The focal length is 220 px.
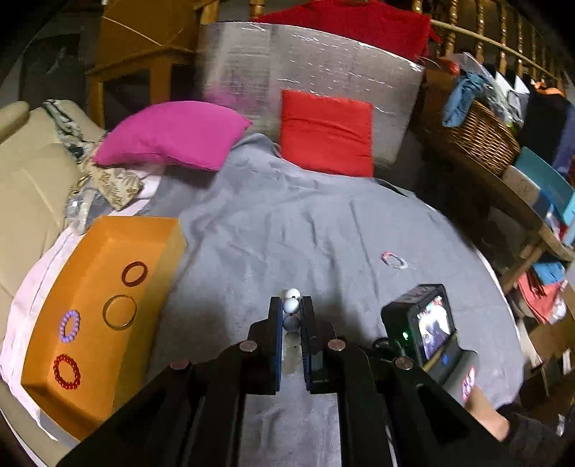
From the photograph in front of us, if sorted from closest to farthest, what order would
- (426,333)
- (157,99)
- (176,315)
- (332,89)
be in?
(426,333), (176,315), (157,99), (332,89)

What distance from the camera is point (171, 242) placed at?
305 millimetres

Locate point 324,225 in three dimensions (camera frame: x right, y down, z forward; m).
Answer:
(0.082, -0.046, 0.476)

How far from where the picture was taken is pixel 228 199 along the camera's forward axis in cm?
51.6

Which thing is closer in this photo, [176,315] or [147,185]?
[176,315]

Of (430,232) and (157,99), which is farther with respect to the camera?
(157,99)

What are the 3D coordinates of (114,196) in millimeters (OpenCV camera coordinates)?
(-450, -132, 438)

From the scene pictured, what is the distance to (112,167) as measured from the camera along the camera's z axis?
43.7cm

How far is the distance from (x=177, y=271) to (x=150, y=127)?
0.368 meters

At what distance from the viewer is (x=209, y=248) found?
0.374 meters

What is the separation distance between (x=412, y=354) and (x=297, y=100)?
940mm

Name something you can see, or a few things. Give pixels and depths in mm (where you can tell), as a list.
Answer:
- red bead bracelet (67, 371)
- gold bangle (119, 311)
- red cushion (325, 133): 785 mm
- lilac bead bracelet (69, 325)
- grey blanket (288, 230): 448 mm
- orange tray (90, 388)

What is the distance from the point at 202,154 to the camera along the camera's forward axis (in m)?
0.422

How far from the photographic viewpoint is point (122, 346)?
0.218m

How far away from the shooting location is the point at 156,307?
0.256 meters

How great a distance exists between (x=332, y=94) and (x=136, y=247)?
3.073 feet

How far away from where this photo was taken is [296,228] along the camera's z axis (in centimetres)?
45.9

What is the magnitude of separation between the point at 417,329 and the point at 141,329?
0.945ft
